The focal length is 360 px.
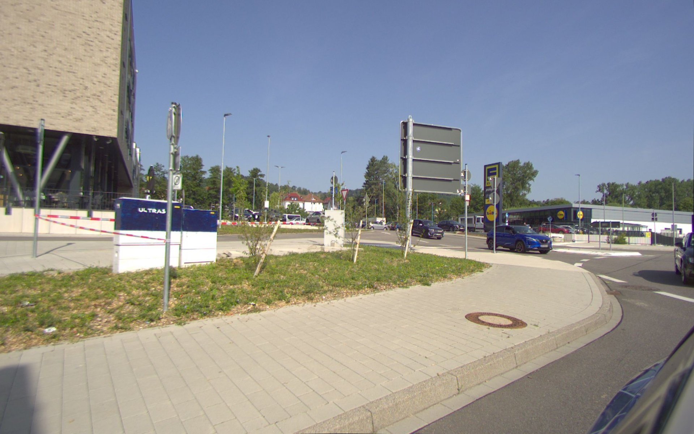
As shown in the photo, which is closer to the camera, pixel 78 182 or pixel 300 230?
pixel 78 182

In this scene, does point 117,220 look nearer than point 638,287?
Yes

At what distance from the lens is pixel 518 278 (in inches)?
325

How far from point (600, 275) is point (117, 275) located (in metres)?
12.3

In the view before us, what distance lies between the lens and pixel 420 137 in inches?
617

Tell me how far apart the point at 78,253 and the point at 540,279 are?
10.5m

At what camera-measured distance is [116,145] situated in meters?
23.3

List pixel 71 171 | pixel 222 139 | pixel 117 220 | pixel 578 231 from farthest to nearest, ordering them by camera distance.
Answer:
pixel 578 231, pixel 222 139, pixel 71 171, pixel 117 220

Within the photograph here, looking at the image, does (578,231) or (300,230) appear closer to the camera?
(300,230)

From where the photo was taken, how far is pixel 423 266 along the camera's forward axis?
9134 mm

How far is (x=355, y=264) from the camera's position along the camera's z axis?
349 inches

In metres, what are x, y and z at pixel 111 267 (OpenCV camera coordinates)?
(-4.48, 1.02, 6.97)

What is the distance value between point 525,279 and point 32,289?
9.17 m

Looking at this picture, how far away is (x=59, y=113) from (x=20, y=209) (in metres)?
6.25

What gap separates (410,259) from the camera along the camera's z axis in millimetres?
10776

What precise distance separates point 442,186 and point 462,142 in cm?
227

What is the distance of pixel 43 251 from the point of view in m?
8.02

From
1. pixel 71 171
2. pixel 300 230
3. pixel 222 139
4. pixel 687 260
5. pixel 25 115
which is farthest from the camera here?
pixel 300 230

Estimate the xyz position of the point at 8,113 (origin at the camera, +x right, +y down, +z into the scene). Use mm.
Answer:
(-17411, -5007, 18723)

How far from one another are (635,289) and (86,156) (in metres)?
28.6

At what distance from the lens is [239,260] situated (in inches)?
331

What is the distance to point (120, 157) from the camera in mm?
27317

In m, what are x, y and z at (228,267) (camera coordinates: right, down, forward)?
(-2.46, 1.12, 7.74)
